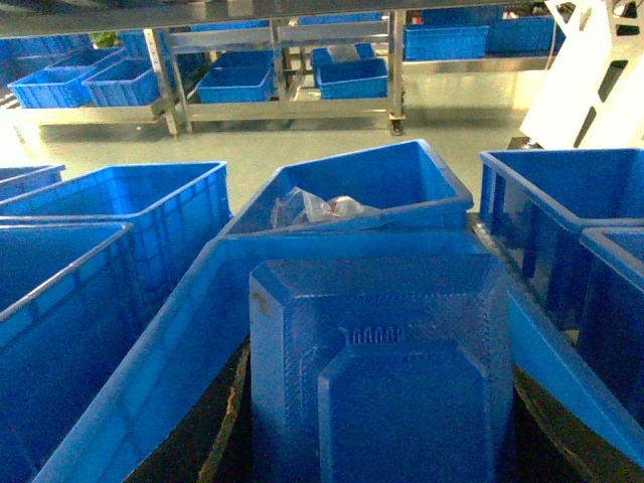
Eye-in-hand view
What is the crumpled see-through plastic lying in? A blue bin
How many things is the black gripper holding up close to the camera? One
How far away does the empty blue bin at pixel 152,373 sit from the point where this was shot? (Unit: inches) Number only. 12.4
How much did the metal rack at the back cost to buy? Can't tell from the photo
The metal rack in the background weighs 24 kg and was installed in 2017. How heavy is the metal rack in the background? 24 kg
